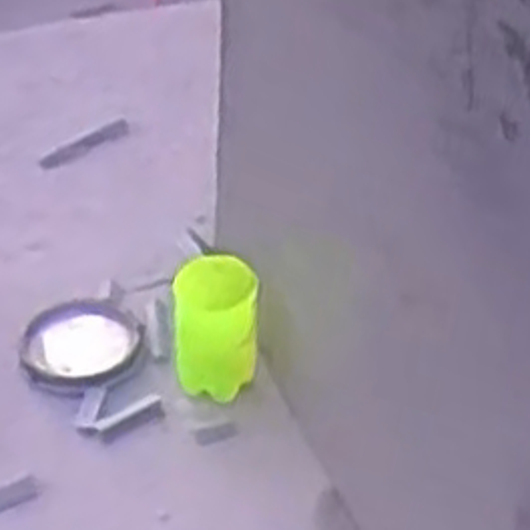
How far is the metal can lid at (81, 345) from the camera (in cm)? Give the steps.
Opposite edges: (19, 346), (143, 346)
Real size ≈ 9.0 cm
Size in pixels = 143 - 19 = 124 px
Focal length ≈ 1300 px
Depth = focal length * real size / size in pixels = 1300 * 9.0 / 124 = 94.4 cm
